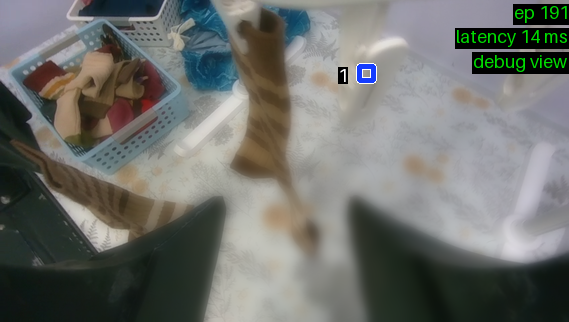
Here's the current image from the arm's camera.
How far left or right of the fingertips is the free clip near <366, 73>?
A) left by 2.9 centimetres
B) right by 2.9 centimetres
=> B) right by 2.9 centimetres
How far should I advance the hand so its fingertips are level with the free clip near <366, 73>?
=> 0.9 centimetres.
